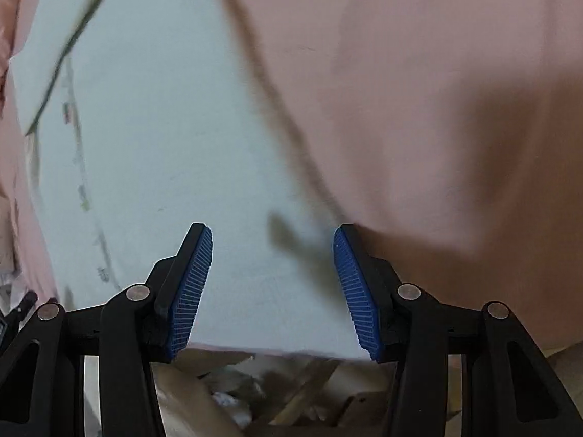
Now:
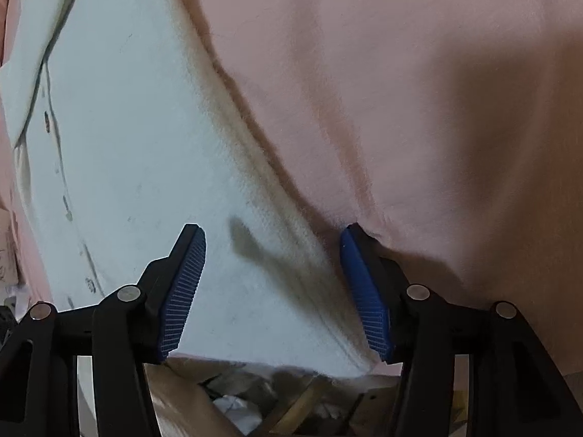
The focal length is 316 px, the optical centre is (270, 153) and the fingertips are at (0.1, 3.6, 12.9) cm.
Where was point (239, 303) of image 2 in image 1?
[266, 293]
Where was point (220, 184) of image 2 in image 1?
[262, 179]
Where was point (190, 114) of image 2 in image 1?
[234, 116]
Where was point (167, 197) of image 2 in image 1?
[197, 190]
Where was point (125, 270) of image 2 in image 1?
[144, 258]
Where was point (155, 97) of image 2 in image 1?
[197, 98]
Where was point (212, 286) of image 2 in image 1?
[240, 275]
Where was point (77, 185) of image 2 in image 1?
[97, 176]
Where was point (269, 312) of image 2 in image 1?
[295, 300]
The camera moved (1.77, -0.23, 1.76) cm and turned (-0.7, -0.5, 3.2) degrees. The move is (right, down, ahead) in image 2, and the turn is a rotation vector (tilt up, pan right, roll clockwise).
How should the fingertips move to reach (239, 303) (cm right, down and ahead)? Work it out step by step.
Match in image 1: (266, 293)
Lens distortion: too large to triangulate
Estimated depth ~ 14.0 cm
Right of the camera ~ -1.5 cm
Down from the camera ~ 7.3 cm
Offset = (right, down, depth) - fingertips = (-1.5, 7.3, 14.0) - (0.1, 3.6, 12.9) = (-1.6, 3.7, 1.1) cm
Between the fingers? no
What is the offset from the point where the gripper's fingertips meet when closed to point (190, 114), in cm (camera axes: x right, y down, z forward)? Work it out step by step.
Match in image 1: (234, 116)
Lens distortion: small
With the camera's turn undone = (234, 116) rotated by (0.7, 0.5, -3.2) degrees = (235, 114)
Parallax in x = 235 - 190 = 45 px
Pixels from centre = 235 - 270 = -35 px
Depth = (focal length * move right - pixels from centre * move ahead) / parallax = (316 * 1.77 - (-35) * 1.76) / 45 = (559.32 - (-61.6)) / 45 = 620.92 / 45 = 13.8 cm
Right of the camera = (x - centre x) * depth / focal length = (190 - 270) * 13.8 / 316 = -3.5 cm
Down from the camera = (y - centre y) * depth / focal length = (114 - 153) * 13.8 / 316 = -1.7 cm
Offset = (right, down, depth) - fingertips = (-3.5, -1.7, 13.8) - (0.1, 3.6, 12.9) = (-3.6, -5.3, 0.9) cm
Between the fingers? no
